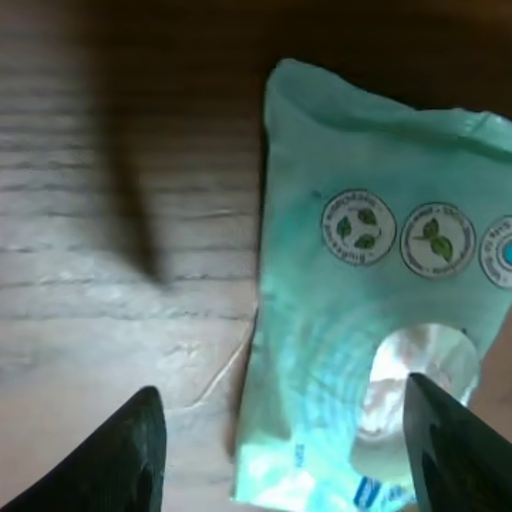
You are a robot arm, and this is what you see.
Operator: right shift needed to reach the mint packet at (x=423, y=201)? Reply YES or NO.
Robot: YES
Operator: Teleop check — nudging the hand 10 mm forward, would it still be short of the mint packet at (x=423, y=201)? Reply YES or NO.
Robot: YES
